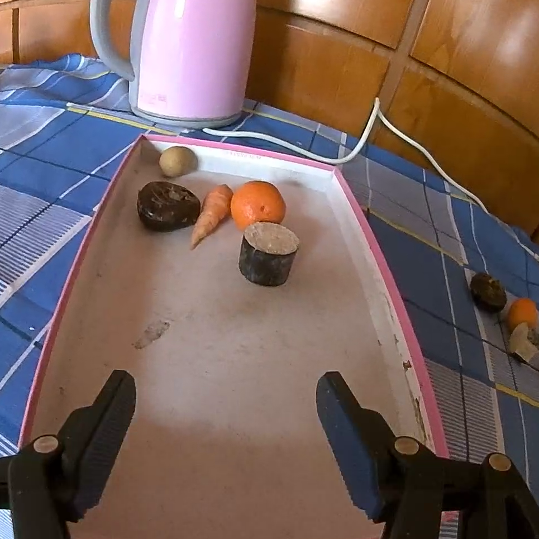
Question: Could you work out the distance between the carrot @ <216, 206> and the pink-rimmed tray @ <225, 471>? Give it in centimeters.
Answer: 17.1cm

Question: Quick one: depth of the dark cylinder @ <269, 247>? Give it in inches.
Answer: 8.0in

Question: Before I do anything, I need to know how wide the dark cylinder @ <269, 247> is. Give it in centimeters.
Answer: 3.2cm

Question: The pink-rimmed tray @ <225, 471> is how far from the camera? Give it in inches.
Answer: 5.4in

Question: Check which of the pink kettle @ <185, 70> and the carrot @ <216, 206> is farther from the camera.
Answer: the pink kettle

